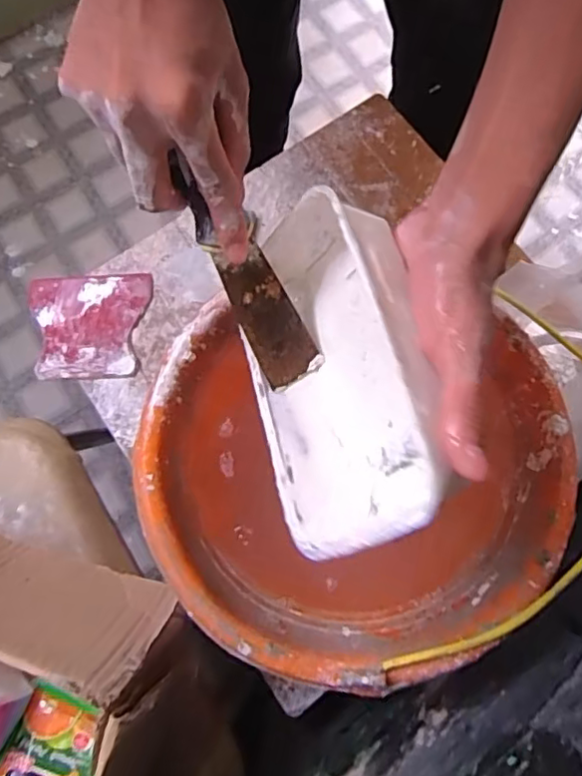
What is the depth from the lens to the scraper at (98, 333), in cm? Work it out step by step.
Edges: (28, 300), (152, 300)
Actual size across the view ≈ 12.6 cm
Size in pixels = 152 - 28 = 124 px
Focal length ≈ 590 px
Depth = focal length * actual size / size in pixels = 590 * 12.6 / 124 = 60.0 cm
